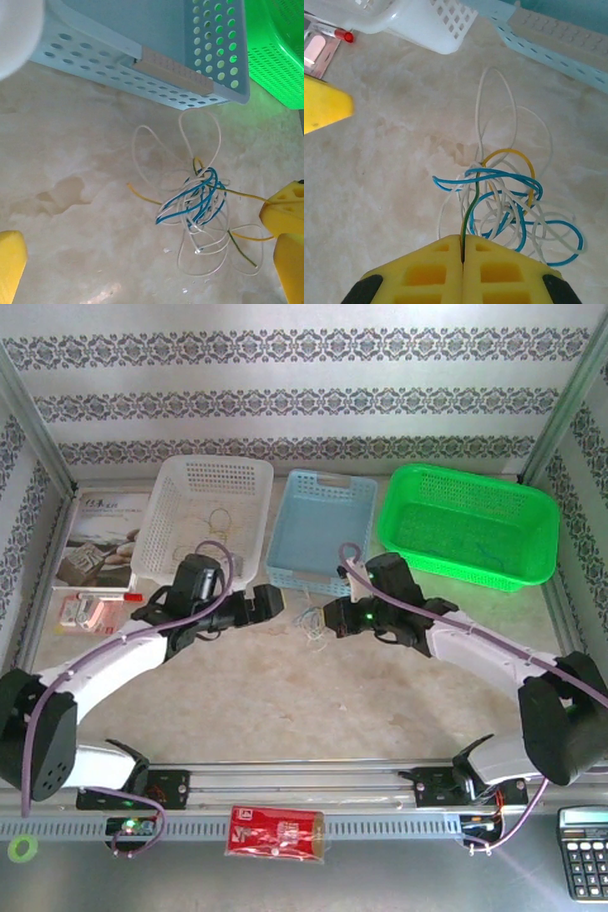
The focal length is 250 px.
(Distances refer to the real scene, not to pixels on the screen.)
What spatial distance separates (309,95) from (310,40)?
0.34 meters

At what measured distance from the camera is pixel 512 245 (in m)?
0.20

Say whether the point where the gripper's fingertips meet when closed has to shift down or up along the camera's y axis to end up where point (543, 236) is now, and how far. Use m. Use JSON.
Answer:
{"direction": "down", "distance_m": 0.027}

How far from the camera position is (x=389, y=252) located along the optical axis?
0.861 ft

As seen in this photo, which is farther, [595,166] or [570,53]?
[595,166]

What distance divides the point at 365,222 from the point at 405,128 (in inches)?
4.69

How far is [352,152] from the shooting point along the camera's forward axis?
340 mm

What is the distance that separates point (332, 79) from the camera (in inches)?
16.63

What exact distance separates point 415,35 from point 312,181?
278 millimetres

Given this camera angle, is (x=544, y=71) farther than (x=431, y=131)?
No

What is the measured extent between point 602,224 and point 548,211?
0.04m

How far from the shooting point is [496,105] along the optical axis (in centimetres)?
23.8

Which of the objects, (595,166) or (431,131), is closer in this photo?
(595,166)

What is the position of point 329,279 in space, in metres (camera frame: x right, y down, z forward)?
(-0.156, 0.156, 0.302)

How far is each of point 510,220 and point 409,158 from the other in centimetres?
14.2

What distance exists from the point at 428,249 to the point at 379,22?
17.4 centimetres

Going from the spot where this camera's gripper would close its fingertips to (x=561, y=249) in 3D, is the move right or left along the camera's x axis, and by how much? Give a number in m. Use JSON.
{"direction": "right", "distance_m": 0.075}

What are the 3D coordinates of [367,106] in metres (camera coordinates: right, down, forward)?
(-0.123, -0.063, 0.348)

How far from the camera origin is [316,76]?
44.6cm

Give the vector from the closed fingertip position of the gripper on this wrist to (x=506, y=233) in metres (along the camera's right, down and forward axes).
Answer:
(0.039, 0.030, 0.109)

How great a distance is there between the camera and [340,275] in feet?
0.96

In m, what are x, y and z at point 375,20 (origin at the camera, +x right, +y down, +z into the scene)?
(-0.061, -0.099, 0.189)

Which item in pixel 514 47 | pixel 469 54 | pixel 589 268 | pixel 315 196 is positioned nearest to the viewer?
pixel 589 268

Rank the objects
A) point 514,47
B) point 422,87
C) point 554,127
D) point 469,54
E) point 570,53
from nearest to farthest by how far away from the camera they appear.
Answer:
point 570,53 → point 554,127 → point 514,47 → point 469,54 → point 422,87

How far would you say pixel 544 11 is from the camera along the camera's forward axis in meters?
0.23

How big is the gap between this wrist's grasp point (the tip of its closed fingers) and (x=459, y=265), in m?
0.03

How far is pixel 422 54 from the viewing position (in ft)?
1.03
